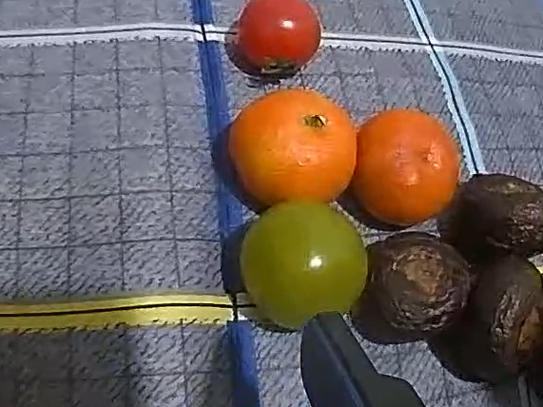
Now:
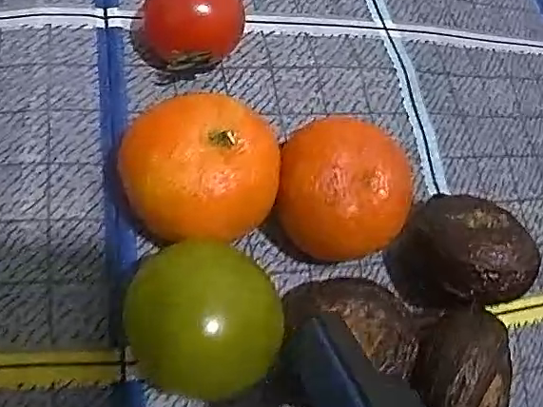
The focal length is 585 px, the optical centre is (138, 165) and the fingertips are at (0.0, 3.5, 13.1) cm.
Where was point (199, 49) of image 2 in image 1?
[286, 57]
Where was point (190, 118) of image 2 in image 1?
[289, 106]
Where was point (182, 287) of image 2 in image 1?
[290, 233]
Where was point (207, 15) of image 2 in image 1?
[292, 30]
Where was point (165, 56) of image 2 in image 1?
[258, 63]
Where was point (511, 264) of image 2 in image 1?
out of view
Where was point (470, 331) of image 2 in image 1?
[512, 270]
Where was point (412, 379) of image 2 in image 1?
[467, 306]
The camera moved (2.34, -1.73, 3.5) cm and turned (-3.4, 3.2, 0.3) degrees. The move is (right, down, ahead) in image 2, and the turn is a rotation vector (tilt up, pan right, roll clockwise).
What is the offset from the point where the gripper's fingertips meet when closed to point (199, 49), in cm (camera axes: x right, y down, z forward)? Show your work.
In image 1: (286, 57)
Lens distortion: too large to triangulate
Depth by eye ≈ 16.5 cm
Right of the camera = (x - centre x) * depth / focal length = (199 - 138) * 16.5 / 585 = 1.7 cm
Down from the camera = (y - centre y) * depth / focal length = (49 - 165) * 16.5 / 585 = -3.3 cm
Offset = (right, down, depth) - fingertips = (1.7, -3.3, 16.5) - (0.0, 3.5, 13.1) = (1.7, -6.8, 3.4) cm
Is that point where the fingertips would close? no
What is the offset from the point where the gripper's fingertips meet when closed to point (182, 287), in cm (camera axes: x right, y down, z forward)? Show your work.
In image 1: (290, 233)
Lens distortion: small
With the camera's turn undone = (290, 233) rotated by (3.4, -3.2, -0.3) degrees = (255, 197)
Disparity in y = 197 - 287 = -90 px
Pixels from centre = 197 - 165 = 32 px
Depth = (focal length * move down - pixels from centre * move ahead) / disparity = (585 * (-1.73) - 32 * 3.5) / (-90) = (-1012.05 - 112) / (-90) = -1124.05 / (-90) = 12.5 cm
Right of the camera = (x - centre x) * depth / focal length = (182 - 138) * 12.5 / 585 = 0.9 cm
Down from the camera = (y - centre y) * depth / focal length = (287 - 165) * 12.5 / 585 = 2.6 cm
Offset = (right, down, depth) - fingertips = (0.9, 2.6, 12.5) - (0.0, 3.5, 13.1) = (0.9, -0.9, -0.6) cm
Is that point where the fingertips would close? maybe
